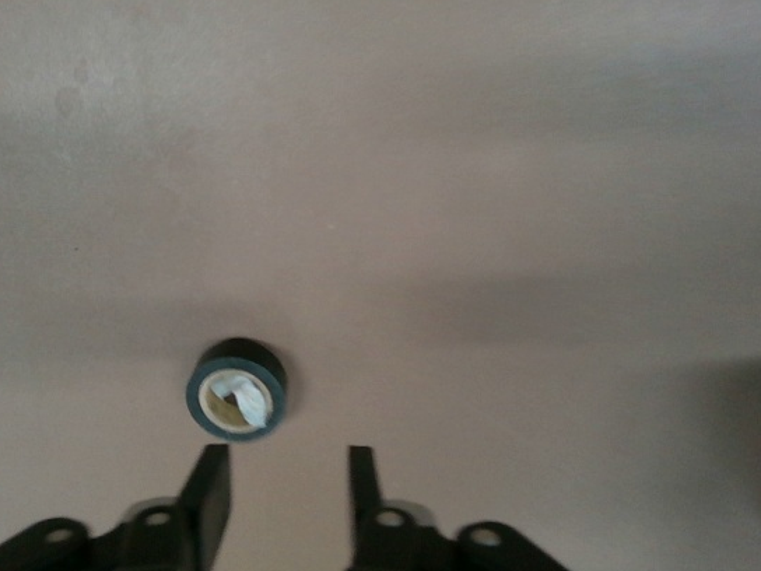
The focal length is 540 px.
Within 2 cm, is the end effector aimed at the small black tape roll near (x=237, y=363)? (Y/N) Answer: N.
